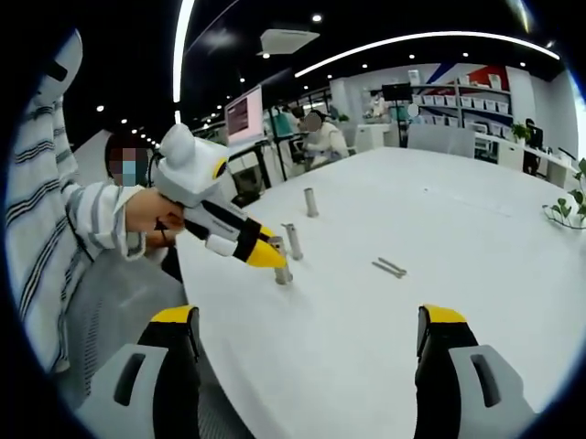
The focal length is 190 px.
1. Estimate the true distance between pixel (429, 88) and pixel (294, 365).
~5.50 metres
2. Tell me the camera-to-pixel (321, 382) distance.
About 0.14 metres from the camera.
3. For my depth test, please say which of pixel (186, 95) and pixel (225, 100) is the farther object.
Farther: pixel (225, 100)
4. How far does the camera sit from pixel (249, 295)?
0.27 metres from the camera.
